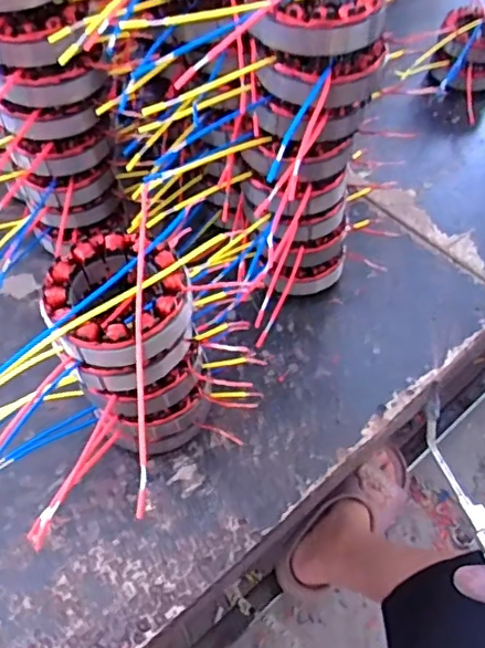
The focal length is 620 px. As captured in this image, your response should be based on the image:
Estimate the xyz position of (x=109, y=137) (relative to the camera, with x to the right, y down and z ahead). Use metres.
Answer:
(-0.109, -0.152, 0.531)

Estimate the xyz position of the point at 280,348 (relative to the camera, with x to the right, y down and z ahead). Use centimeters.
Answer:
(3.3, 2.2, 53.9)

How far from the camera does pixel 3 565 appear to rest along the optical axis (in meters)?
0.42

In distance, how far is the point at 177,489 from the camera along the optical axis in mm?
458

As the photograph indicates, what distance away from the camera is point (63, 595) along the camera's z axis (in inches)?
16.12

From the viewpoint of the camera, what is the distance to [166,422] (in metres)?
0.43

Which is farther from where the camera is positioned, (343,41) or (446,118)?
(446,118)

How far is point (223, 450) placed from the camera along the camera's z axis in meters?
0.48

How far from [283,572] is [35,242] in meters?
0.50

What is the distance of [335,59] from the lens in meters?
0.41

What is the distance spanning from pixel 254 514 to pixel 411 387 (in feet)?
0.57

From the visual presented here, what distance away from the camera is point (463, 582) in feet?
1.10

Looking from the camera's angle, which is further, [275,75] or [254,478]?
[254,478]

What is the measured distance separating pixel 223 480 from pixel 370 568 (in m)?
0.32

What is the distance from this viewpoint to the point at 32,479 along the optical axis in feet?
1.52

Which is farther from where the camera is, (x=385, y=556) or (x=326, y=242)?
(x=385, y=556)

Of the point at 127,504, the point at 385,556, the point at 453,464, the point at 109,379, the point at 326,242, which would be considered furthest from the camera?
the point at 453,464

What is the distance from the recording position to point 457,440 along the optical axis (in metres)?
1.07

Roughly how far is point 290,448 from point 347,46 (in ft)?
0.92

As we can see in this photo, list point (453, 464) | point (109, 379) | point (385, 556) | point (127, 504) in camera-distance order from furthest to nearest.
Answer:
point (453, 464) → point (385, 556) → point (127, 504) → point (109, 379)

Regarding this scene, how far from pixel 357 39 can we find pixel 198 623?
79.6 centimetres

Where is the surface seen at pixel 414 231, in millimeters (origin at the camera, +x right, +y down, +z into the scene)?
(174, -92, 628)

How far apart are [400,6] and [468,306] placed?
0.53 m
